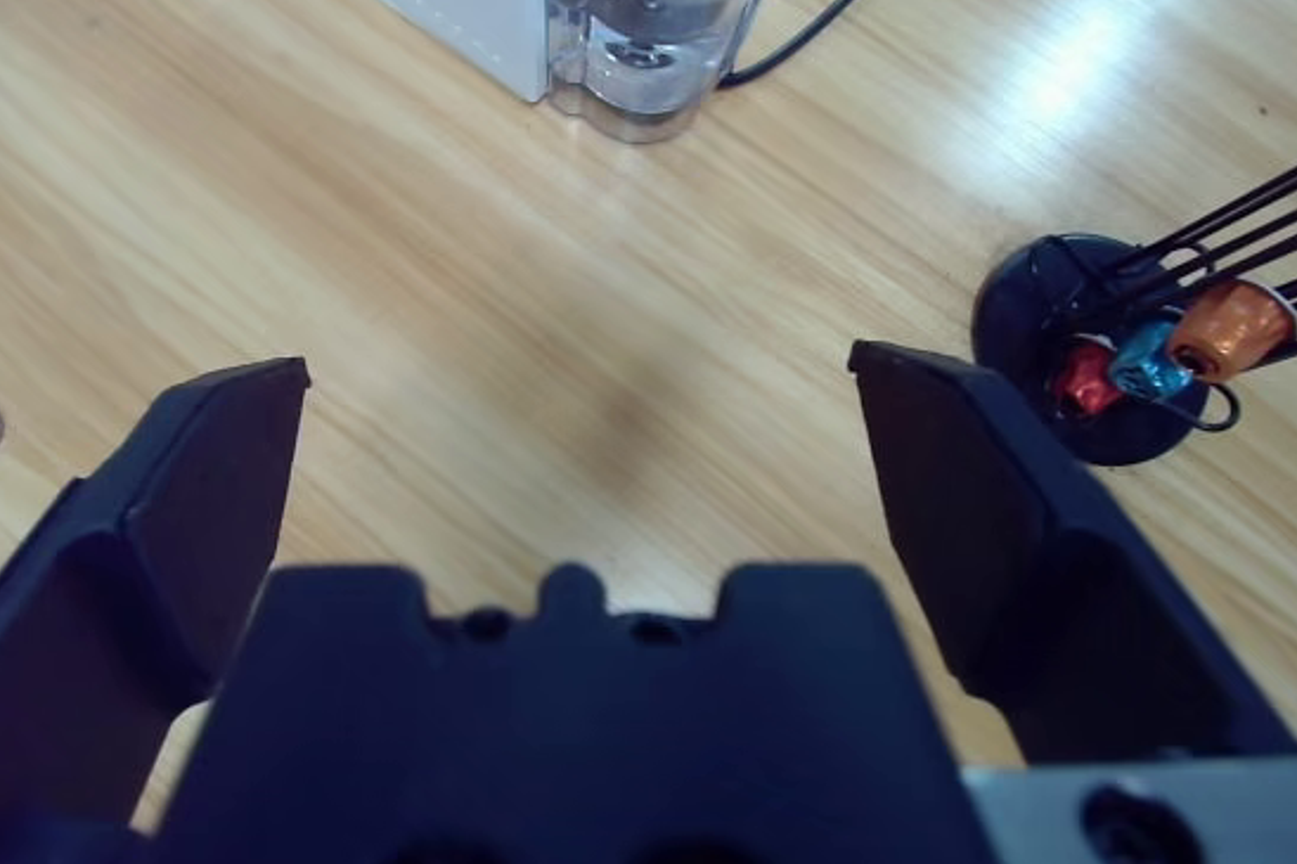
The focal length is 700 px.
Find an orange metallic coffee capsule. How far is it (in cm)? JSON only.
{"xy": [1236, 320], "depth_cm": 22.9}
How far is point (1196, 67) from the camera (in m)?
0.367
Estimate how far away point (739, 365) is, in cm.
32.6
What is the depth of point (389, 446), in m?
0.314
